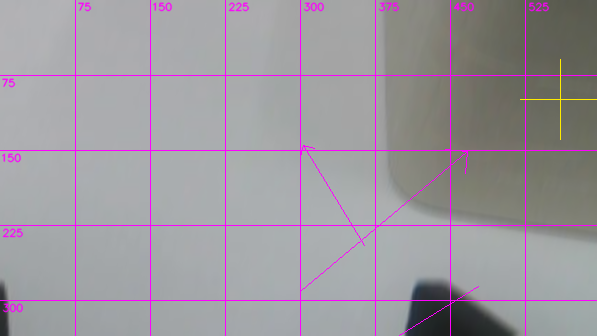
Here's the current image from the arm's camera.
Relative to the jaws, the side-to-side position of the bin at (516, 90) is 16 centimeters right.
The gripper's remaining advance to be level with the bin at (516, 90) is 24 centimeters.
